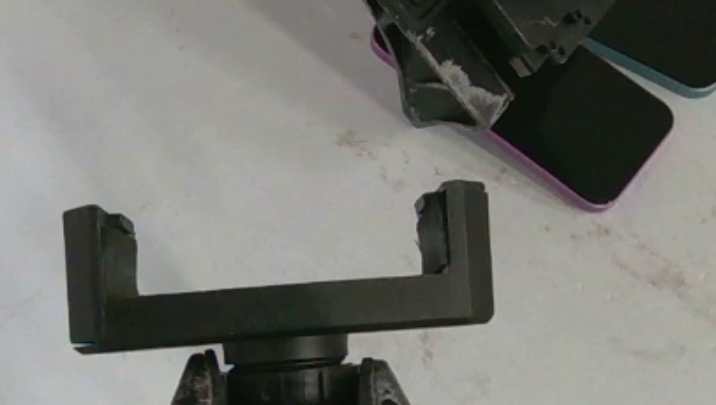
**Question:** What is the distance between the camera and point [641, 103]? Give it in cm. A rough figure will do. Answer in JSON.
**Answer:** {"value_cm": 39}

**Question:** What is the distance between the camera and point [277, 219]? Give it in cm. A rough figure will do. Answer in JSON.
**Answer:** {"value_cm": 39}

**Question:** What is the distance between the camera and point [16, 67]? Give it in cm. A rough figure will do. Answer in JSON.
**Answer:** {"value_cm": 47}

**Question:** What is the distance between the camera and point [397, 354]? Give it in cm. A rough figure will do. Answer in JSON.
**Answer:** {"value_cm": 35}

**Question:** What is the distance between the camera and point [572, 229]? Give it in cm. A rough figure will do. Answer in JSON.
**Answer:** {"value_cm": 37}

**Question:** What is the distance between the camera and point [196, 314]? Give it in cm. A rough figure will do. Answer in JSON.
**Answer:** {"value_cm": 13}

